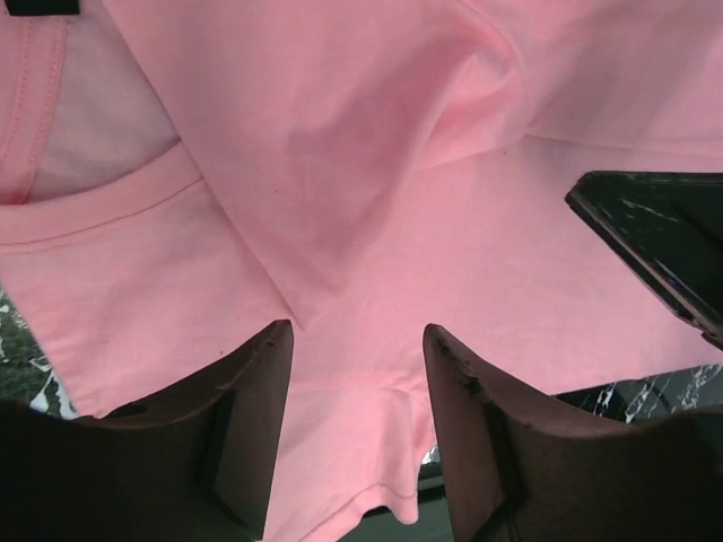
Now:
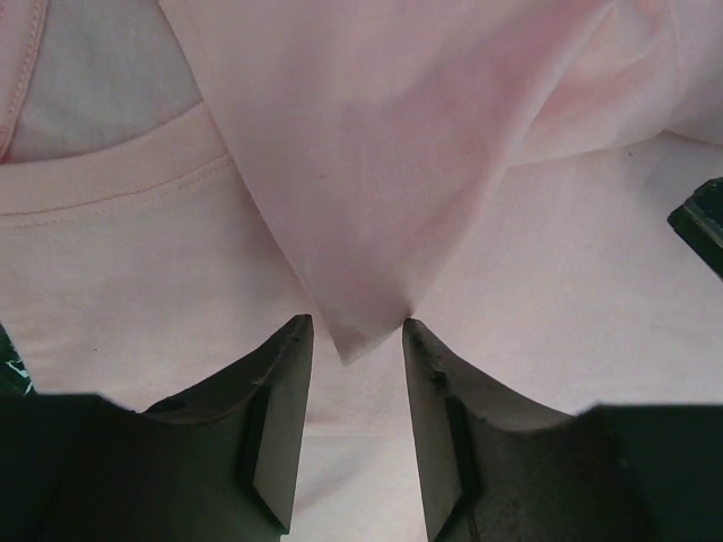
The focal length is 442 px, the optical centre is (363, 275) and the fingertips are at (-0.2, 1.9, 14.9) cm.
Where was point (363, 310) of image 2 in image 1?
[317, 289]
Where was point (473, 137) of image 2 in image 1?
[385, 155]
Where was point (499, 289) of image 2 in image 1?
[419, 263]
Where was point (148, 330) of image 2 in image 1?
[147, 321]
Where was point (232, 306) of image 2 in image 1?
[212, 296]
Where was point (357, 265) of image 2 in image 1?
[309, 255]
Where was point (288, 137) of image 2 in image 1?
[249, 163]
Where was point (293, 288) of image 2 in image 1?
[261, 278]
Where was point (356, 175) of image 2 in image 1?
[302, 187]
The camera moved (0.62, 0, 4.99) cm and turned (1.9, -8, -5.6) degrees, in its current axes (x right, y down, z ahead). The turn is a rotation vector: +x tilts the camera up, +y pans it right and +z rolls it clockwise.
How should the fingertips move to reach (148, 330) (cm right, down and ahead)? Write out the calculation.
Same point in image 1: (147, 321)
Lens distortion: small
Without the rotation = (147, 321) rotated by (-1.9, 8, 5.6) degrees = (215, 316)
Parallax in x = 215 - 148 = 67 px
Pixels from centre = 215 - 363 = -148 px
Depth = (focal length × move right - pixels from centre × move ahead) / parallax = (442 × 0.62 - (-148) × 4.99) / 67 = (274.04 - (-738.52)) / 67 = 1012.56 / 67 = 15.1 cm
Right of the camera = (x - centre x) × depth / focal length = (148 - 363) × 15.1 / 442 = -7.3 cm
Down from the camera = (y - centre y) × depth / focal length = (330 - 275) × 15.1 / 442 = 1.9 cm
Offset = (right, down, depth) - fingertips = (-7.3, 1.9, 15.1) - (-0.2, 1.9, 14.9) = (-7.1, 0.0, 0.2) cm
Would the fingertips close on that exact spot? no
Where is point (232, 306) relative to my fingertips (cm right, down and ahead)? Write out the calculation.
Same point in image 1: (212, 296)
Lens distortion: small
Without the rotation = (212, 296) rotated by (-1.9, 8, 5.6) degrees = (276, 298)
Parallax in x = 276 - 232 = 44 px
Pixels from centre = 276 - 363 = -87 px
Depth = (focal length × move right - pixels from centre × move ahead) / parallax = (442 × 0.62 - (-87) × 4.99) / 44 = (274.04 - (-434.13)) / 44 = 708.17 / 44 = 16.1 cm
Right of the camera = (x - centre x) × depth / focal length = (232 - 363) × 16.1 / 442 = -4.8 cm
Down from the camera = (y - centre y) × depth / focal length = (306 - 275) × 16.1 / 442 = 1.1 cm
Offset = (right, down, depth) - fingertips = (-4.8, 1.1, 16.1) - (-0.2, 1.9, 14.9) = (-4.6, -0.8, 1.2) cm
Would the fingertips close on that exact spot? maybe
